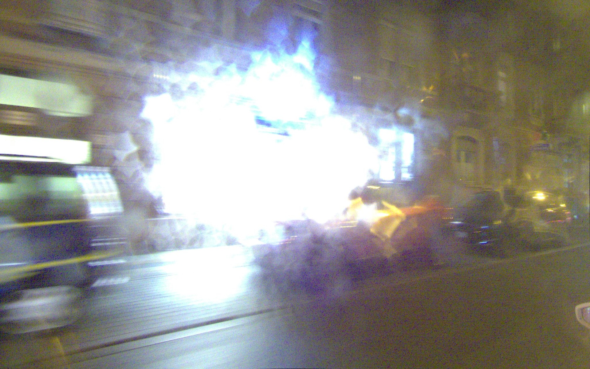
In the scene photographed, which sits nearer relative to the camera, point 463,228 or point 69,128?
point 69,128

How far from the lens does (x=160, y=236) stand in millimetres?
6713

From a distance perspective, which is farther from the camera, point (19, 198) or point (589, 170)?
point (589, 170)

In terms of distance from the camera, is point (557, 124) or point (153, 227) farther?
point (557, 124)

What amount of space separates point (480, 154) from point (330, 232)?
39.8ft

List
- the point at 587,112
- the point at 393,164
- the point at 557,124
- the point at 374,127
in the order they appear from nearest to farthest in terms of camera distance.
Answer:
the point at 374,127
the point at 393,164
the point at 557,124
the point at 587,112

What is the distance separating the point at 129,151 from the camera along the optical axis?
21.3ft

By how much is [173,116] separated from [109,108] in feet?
4.10

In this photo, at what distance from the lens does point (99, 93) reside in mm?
6194

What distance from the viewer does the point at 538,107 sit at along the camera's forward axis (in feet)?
54.6

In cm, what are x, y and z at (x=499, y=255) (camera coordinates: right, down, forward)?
(441, 145, 660)

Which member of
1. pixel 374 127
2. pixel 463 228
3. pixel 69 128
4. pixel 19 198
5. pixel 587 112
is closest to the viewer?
pixel 19 198

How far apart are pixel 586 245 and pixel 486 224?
388cm

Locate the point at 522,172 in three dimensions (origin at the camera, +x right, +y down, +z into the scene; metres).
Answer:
(11.61, -0.73, 15.60)

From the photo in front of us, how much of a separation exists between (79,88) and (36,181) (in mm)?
3430

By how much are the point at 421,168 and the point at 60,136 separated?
1076cm

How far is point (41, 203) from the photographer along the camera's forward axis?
3087 millimetres

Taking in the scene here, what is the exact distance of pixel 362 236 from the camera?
477cm

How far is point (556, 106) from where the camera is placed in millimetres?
17895

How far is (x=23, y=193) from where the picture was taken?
9.55 feet

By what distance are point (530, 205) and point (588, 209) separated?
19245 millimetres

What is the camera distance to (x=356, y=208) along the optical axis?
4.74m

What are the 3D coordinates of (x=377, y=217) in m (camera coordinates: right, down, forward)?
(1.31, 0.48, 4.93)
